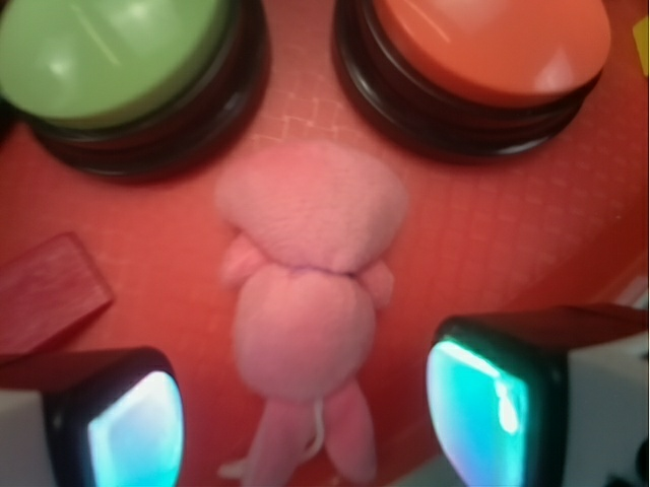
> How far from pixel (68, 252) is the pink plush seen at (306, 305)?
3.2 inches
